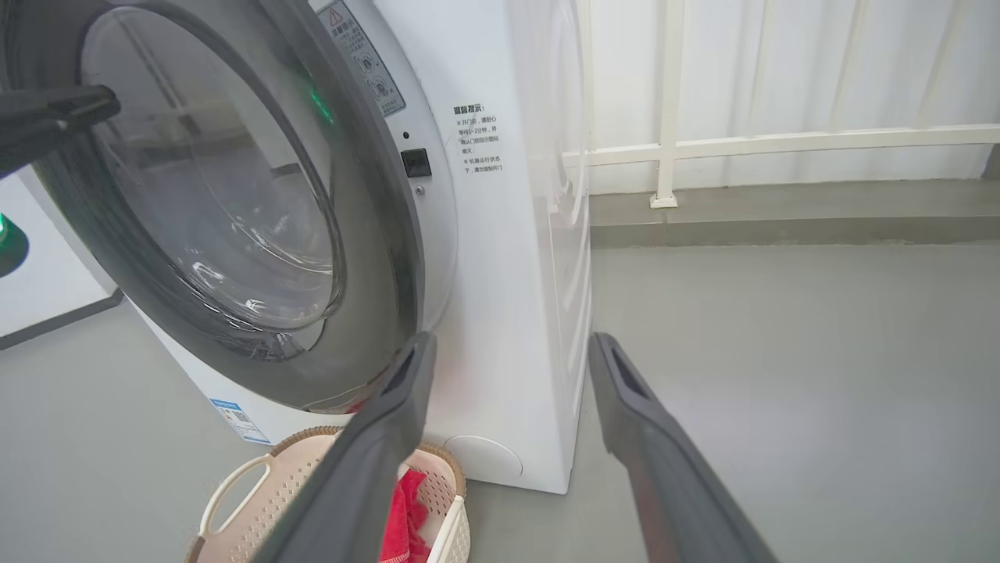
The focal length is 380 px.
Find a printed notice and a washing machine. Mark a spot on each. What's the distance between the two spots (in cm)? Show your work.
Printed notice: pixel (477, 123), depth ≈ 28.2 cm
Washing machine: pixel (331, 116), depth ≈ 25.1 cm
Difference across the image ≈ 9.6 cm
Depth difference = 28.2 − 25.1 = 3.1 cm
Total distance = √(difference across the image² + depth difference²) = √(9.6² + 3.1²) = 10.1 cm
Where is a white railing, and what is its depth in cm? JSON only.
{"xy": [723, 149], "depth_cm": 108.9}
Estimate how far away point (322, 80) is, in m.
0.239
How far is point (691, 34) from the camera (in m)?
1.043
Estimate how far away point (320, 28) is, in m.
0.225
